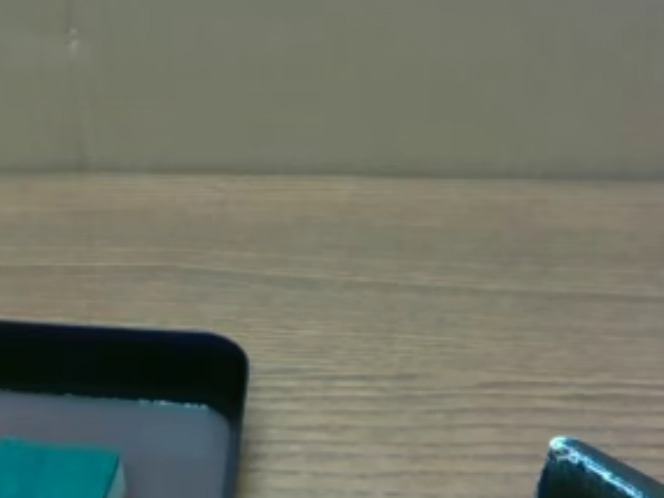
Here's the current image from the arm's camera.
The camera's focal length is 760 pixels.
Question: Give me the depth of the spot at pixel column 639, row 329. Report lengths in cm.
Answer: Somewhere near 46.5 centimetres.

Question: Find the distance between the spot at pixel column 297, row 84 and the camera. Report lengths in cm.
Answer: 59.2 centimetres or so.

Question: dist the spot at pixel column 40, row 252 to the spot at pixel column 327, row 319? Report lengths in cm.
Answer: roughly 20.6 centimetres

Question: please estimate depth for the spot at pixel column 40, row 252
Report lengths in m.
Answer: Estimated at 0.501 metres.

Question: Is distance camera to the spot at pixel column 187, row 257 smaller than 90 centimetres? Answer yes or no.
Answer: Yes.

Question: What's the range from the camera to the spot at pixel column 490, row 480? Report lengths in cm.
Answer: 35.4 centimetres, roughly.

